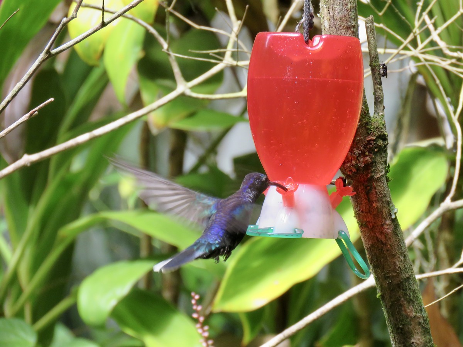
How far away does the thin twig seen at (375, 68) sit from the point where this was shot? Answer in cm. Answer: About 60.5cm.
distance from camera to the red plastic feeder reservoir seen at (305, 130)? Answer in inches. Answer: About 23.7in.
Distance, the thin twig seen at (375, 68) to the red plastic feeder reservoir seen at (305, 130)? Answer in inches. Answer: About 3.3in.
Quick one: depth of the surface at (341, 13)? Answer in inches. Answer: About 23.7in.
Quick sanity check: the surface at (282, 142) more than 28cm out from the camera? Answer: Yes.
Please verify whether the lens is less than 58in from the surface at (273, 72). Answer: Yes.
